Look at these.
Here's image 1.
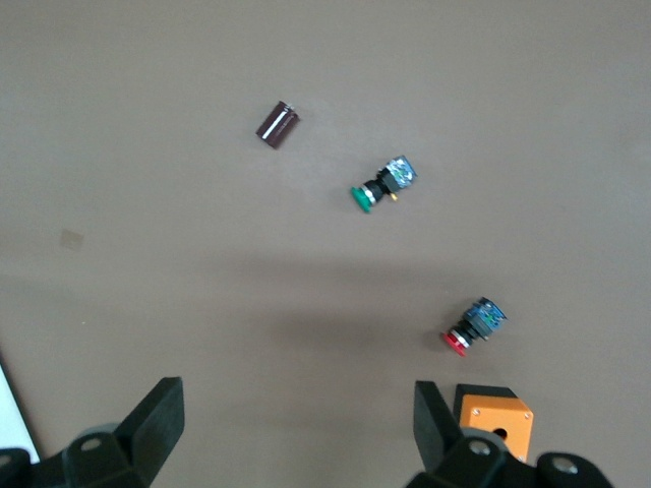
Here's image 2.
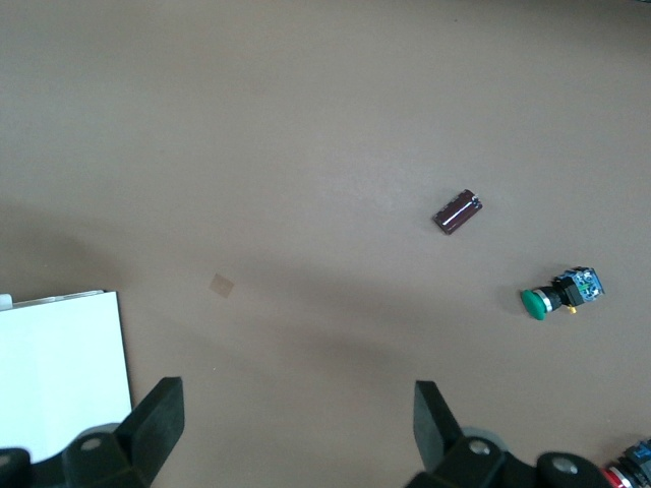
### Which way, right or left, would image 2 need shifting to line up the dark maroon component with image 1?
left

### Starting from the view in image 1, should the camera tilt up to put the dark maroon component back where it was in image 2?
yes

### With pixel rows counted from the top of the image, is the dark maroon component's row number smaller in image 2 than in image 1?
no

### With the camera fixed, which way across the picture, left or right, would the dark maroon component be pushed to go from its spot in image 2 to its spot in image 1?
left

